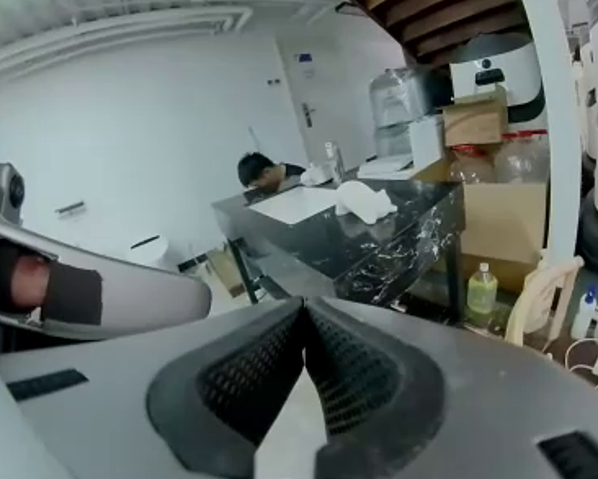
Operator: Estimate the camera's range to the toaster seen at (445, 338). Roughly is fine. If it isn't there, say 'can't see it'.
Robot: can't see it
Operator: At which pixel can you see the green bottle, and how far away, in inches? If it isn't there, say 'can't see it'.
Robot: (482, 293), 32 in
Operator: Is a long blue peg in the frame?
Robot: No
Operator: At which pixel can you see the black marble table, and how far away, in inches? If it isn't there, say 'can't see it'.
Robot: (406, 236), 20 in
